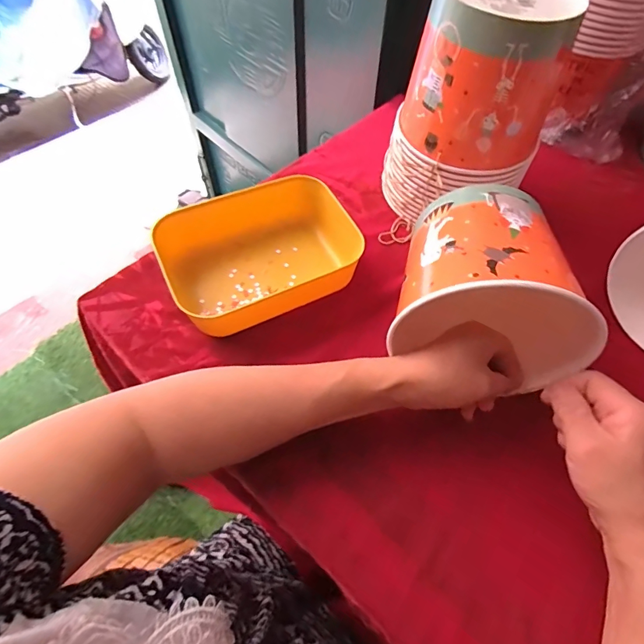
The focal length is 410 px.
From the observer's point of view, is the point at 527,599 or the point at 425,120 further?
the point at 425,120

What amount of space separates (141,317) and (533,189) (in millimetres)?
611

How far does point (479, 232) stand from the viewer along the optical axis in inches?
12.23

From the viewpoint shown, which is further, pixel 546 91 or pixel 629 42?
pixel 629 42

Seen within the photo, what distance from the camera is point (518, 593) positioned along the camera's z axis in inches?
11.95

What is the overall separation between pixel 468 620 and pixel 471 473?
0.102 meters

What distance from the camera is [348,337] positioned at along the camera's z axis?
43.6 centimetres

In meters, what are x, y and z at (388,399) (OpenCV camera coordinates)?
(0.054, 0.061, 0.324)

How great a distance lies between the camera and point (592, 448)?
26.8 cm

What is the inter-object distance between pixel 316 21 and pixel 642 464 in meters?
0.785

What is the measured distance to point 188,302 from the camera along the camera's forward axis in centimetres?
43.3

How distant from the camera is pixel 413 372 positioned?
1.045ft

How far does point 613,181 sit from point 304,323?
1.669ft

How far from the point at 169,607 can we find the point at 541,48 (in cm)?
50.0

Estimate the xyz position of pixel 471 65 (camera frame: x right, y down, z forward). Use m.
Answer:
(0.132, -0.226, 0.340)

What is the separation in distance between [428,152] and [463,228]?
0.456ft

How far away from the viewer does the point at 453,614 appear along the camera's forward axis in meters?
0.307

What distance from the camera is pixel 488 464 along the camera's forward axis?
0.340m

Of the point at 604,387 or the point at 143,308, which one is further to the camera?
the point at 143,308

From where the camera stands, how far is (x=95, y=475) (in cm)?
28.4

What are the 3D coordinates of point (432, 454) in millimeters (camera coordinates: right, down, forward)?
(99, 116, 357)

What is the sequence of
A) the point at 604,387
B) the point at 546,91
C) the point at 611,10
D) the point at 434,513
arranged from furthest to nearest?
the point at 611,10
the point at 546,91
the point at 434,513
the point at 604,387

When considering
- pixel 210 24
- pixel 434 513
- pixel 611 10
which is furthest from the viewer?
pixel 210 24
